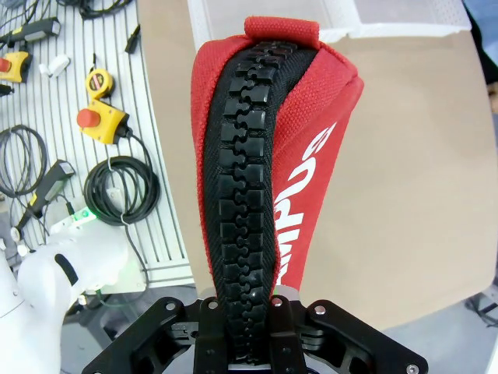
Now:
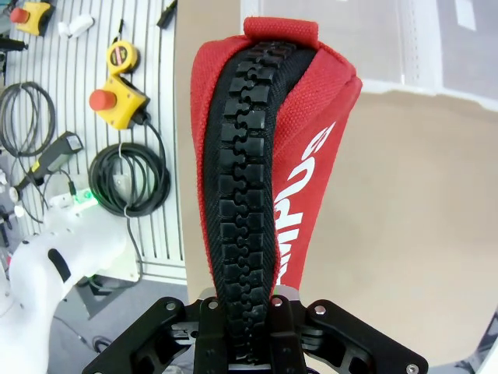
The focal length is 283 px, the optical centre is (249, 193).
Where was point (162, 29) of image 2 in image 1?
[130, 54]
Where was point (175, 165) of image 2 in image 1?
[161, 169]
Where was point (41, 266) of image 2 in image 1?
[49, 268]
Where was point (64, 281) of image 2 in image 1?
[72, 284]
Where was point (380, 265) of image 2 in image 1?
[363, 201]
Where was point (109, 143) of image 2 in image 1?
[98, 161]
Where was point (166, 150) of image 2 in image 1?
[151, 156]
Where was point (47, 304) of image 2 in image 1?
[56, 302]
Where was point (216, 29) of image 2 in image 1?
[174, 34]
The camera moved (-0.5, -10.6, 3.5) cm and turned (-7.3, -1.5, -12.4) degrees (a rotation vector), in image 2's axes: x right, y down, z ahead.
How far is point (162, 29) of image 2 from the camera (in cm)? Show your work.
Match in image 1: (130, 54)
Lens distortion: too large to triangulate
Depth ≈ 45.5 cm
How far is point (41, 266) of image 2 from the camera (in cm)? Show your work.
Match in image 1: (49, 268)
Lens distortion: too large to triangulate
Depth ≈ 33.0 cm
